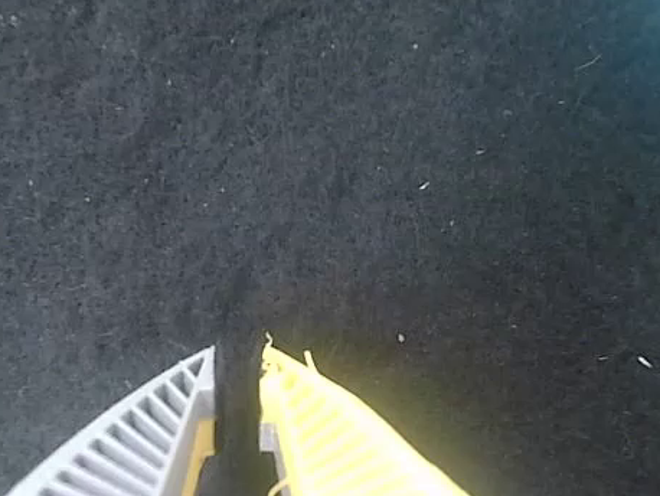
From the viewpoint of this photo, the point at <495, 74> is 0.145 metres away.
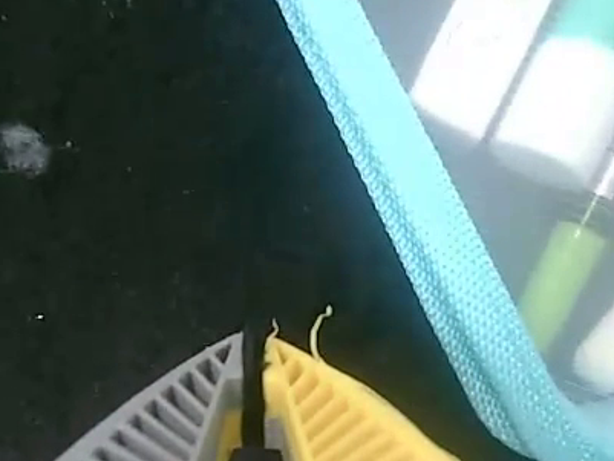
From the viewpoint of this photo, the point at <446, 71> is 0.149 metres away.
